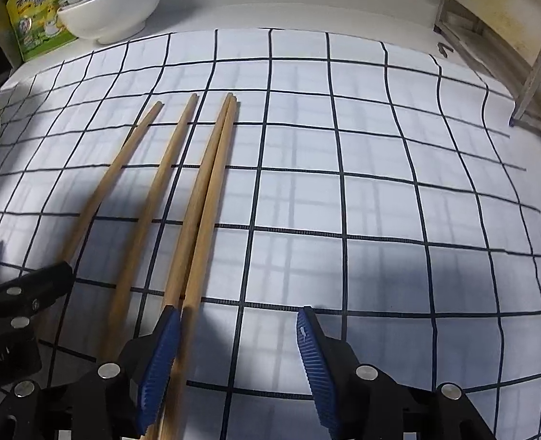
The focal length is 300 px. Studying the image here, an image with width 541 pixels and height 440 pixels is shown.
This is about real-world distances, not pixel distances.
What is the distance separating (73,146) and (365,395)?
9.30 inches

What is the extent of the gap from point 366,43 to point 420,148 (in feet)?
0.335

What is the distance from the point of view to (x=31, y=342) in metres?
0.066

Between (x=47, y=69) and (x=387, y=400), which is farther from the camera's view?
(x=47, y=69)

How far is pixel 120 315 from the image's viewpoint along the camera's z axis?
0.122 metres

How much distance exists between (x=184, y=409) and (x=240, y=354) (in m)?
0.035

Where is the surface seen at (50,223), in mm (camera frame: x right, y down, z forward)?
(-139, -1, 149)

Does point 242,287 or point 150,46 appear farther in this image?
point 150,46

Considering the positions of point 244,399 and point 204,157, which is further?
point 204,157

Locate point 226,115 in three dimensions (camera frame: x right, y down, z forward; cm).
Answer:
(-2.8, -7.1, 19.0)

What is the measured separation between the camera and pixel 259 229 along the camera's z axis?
0.148 m

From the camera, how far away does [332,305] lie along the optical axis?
5.06 inches

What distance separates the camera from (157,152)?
176 mm

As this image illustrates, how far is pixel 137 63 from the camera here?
0.229m

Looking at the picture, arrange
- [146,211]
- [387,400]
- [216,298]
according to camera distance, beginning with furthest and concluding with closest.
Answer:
[146,211] → [216,298] → [387,400]

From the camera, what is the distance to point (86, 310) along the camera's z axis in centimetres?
12.3

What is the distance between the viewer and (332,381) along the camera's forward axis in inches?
2.82

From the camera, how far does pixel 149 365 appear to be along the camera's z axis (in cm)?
7.3

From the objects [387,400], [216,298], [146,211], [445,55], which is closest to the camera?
[387,400]

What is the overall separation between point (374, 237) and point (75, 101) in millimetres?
270

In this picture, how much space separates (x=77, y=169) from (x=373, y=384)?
20.9cm

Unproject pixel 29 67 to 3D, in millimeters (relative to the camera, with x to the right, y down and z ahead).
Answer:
(-369, -259, 303)

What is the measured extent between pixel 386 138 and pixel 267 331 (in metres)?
0.144
